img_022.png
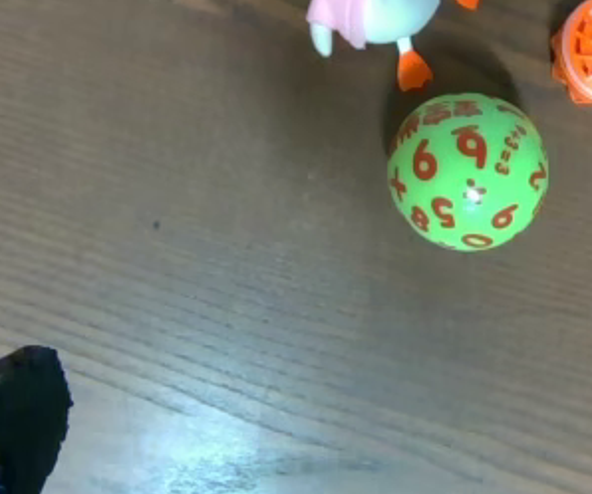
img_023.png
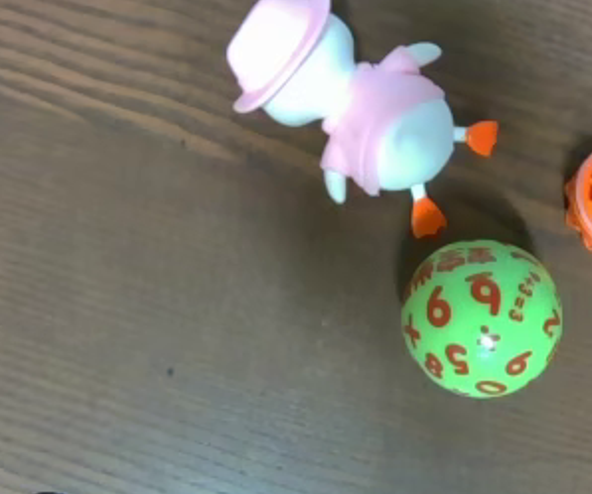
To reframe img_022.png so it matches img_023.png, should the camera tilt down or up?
Up.
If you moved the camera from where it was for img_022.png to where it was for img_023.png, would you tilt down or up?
Up.
